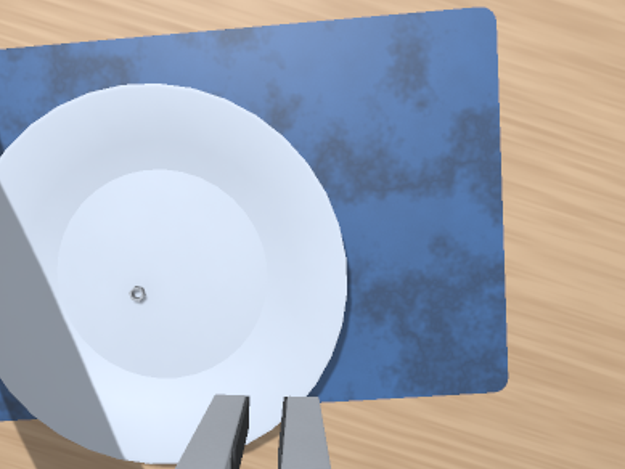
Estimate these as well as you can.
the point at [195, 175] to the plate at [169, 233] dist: 4.5cm
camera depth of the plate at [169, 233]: 40.1cm
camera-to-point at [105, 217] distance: 40.0cm
